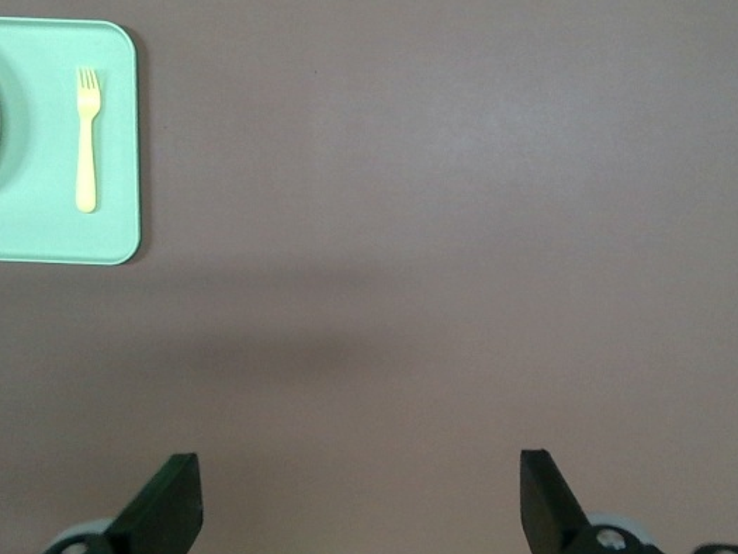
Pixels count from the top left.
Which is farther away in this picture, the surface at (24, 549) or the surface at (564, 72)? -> surface at (24, 549)
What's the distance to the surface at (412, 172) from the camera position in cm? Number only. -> 60
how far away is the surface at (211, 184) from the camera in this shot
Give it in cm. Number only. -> 62
